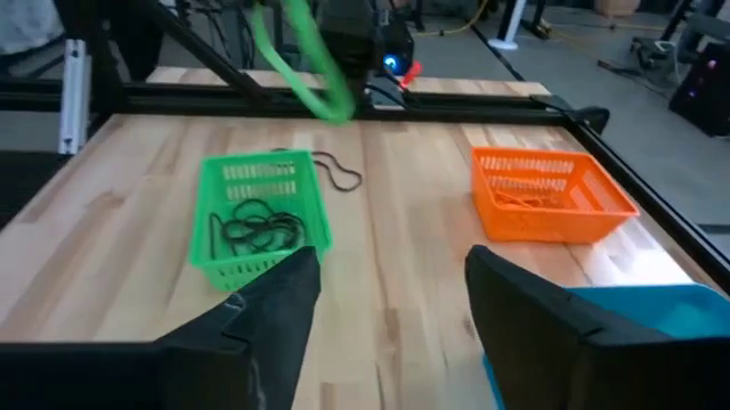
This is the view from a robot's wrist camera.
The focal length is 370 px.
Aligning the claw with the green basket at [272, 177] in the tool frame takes 0.114 m left and 0.065 m down.
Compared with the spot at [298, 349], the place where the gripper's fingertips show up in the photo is higher.
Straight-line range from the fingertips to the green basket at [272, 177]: 0.332 m.
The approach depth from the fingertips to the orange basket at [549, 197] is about 0.348 m.
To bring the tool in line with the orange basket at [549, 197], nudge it right.
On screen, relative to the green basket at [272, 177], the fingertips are lower.
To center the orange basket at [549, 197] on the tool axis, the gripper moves 0.225 m right and 0.105 m down.
